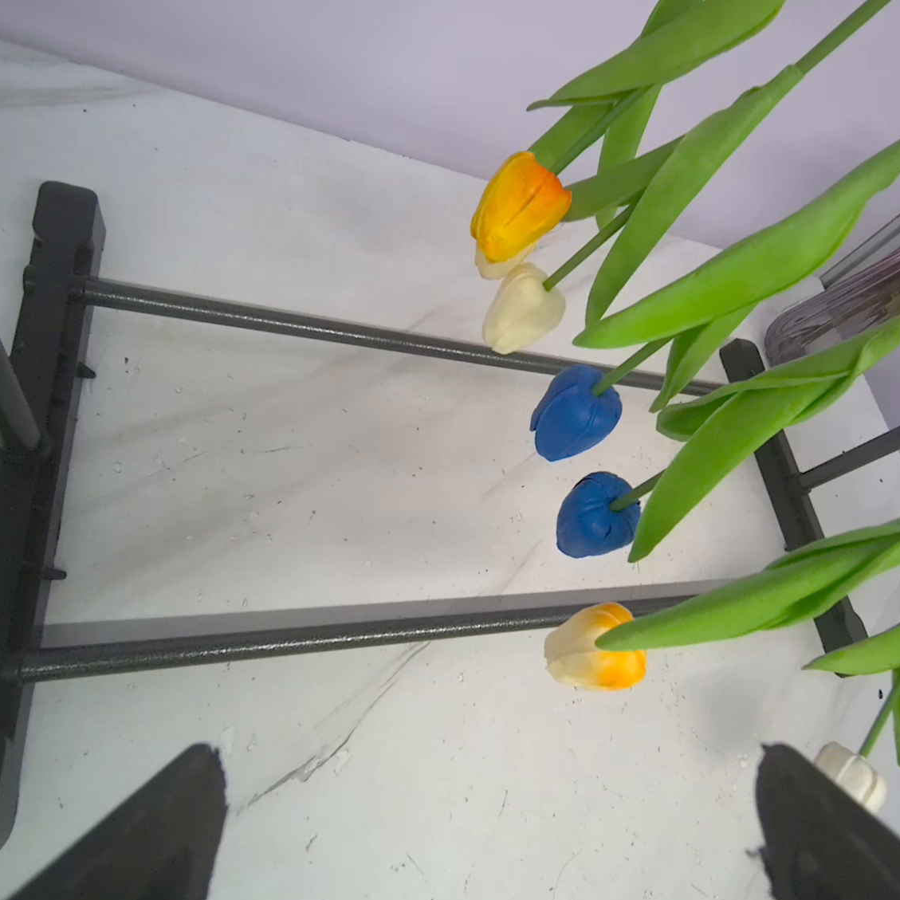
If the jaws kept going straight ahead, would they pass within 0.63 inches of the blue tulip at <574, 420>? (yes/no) no
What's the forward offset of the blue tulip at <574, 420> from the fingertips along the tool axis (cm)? roughly 16.5 centimetres
